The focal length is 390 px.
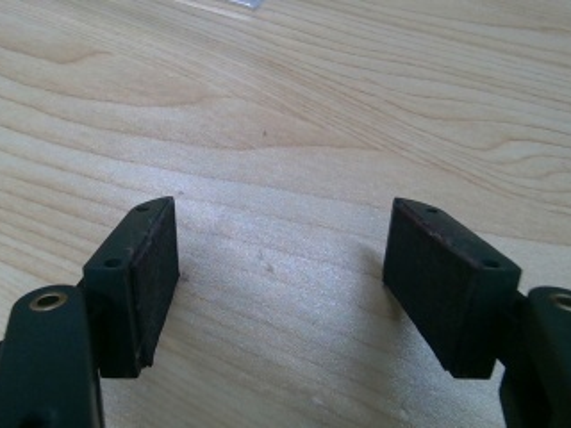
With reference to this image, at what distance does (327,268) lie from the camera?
111 mm

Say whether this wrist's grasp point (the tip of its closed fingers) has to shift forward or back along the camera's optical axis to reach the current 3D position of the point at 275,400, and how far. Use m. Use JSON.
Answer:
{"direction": "back", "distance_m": 0.019}

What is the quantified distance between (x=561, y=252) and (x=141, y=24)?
17.1cm

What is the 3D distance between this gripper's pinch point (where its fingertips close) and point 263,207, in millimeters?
12

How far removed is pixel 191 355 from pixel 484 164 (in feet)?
0.363

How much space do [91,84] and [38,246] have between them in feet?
0.216

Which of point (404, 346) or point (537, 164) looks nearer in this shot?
point (404, 346)

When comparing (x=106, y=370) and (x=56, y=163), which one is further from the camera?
(x=56, y=163)

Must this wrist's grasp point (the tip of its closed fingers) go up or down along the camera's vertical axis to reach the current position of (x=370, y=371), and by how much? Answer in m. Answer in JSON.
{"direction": "down", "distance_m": 0.033}

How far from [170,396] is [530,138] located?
0.468 ft

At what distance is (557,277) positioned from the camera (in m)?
0.117

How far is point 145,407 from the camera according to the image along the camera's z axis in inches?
3.53

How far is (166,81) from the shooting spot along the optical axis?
14.1cm

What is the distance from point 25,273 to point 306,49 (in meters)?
0.127

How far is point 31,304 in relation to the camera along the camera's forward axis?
0.059 m

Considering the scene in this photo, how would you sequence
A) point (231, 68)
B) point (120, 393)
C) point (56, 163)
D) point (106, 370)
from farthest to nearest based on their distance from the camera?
point (231, 68) → point (56, 163) → point (120, 393) → point (106, 370)

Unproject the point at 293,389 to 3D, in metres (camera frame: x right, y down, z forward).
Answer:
(0.002, 0.043, 0.095)

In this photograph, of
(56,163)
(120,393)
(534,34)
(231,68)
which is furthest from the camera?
(534,34)

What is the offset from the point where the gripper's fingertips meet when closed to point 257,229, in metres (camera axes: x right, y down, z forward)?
(-0.007, -0.002, 0.003)

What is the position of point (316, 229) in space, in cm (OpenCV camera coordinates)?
(0.9, 0.5, 11.7)

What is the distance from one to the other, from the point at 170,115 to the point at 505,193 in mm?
114

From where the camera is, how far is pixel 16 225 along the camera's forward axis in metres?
0.109

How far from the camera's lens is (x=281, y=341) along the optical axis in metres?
0.100

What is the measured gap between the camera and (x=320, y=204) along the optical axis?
12.1cm

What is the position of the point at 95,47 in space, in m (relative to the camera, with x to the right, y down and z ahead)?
(-0.076, -0.067, 0.148)

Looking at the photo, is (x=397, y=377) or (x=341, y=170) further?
(x=341, y=170)

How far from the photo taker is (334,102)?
0.143 m
